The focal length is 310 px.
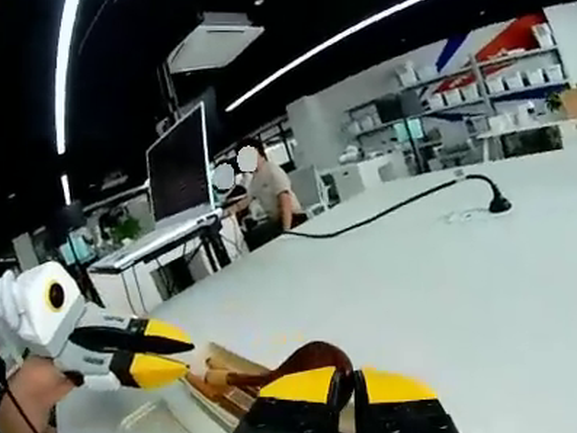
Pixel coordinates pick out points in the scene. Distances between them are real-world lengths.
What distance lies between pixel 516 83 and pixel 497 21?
1.122 m

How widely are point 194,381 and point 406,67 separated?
17.305 feet

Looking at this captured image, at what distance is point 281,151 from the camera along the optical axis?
6.005 meters

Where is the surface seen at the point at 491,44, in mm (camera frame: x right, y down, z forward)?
(2928, -2737, 3380)

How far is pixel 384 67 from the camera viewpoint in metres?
4.661

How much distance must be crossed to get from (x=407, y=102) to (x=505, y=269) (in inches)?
148.97

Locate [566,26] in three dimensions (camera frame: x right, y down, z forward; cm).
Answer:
(368.3, -285.6, 233.2)

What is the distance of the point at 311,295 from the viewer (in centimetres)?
35.9

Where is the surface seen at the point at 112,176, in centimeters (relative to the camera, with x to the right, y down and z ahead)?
(-329.0, -74.8, 498.4)

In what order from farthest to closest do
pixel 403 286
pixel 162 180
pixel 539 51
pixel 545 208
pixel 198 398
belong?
1. pixel 539 51
2. pixel 162 180
3. pixel 545 208
4. pixel 403 286
5. pixel 198 398

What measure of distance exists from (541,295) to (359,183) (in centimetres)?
324.5

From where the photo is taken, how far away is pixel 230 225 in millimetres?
2129

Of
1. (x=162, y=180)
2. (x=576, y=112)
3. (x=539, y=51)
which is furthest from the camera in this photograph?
(x=539, y=51)

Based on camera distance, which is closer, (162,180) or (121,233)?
(162,180)

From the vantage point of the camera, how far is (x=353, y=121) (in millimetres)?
5125

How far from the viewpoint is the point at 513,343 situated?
0.146 m

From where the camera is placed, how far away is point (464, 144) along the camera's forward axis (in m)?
3.933

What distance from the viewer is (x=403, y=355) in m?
0.192

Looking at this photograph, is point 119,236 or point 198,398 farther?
point 119,236

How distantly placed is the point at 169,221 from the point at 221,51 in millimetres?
2967

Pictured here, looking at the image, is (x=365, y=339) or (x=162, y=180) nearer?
(x=365, y=339)

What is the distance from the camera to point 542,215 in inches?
11.94

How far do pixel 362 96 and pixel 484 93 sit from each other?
2119mm
